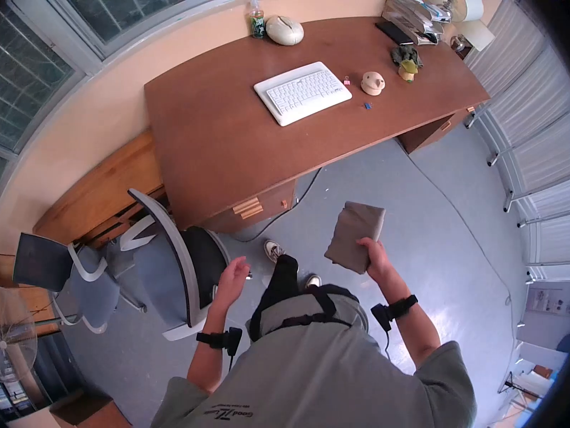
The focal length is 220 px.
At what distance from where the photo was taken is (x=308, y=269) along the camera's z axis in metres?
1.406

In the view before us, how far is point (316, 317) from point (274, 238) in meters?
1.035

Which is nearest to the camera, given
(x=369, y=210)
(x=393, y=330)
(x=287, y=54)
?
(x=393, y=330)

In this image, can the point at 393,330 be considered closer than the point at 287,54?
Yes

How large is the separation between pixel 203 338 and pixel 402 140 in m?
1.830

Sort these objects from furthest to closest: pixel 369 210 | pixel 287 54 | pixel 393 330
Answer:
pixel 287 54
pixel 369 210
pixel 393 330

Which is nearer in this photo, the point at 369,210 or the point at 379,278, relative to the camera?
the point at 379,278

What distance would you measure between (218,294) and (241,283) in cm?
6.2

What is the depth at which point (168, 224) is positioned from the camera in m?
0.528

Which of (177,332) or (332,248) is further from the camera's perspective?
(177,332)

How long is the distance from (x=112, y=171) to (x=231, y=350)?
119.4 centimetres

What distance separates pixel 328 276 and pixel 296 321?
998 mm

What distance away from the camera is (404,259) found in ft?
4.386

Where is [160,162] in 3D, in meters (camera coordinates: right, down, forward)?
(-0.497, -0.207, 0.762)

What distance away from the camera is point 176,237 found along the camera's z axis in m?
0.521

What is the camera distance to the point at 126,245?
2.804ft

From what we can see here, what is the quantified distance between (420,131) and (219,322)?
1.751m

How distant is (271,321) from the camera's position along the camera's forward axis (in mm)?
479

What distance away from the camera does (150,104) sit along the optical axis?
766mm

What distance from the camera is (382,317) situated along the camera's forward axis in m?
0.424

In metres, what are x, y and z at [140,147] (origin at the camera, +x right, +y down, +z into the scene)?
(-0.851, -0.398, 1.045)

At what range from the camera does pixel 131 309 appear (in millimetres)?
1329

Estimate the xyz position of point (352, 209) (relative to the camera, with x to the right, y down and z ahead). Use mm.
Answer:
(187, -12, 586)
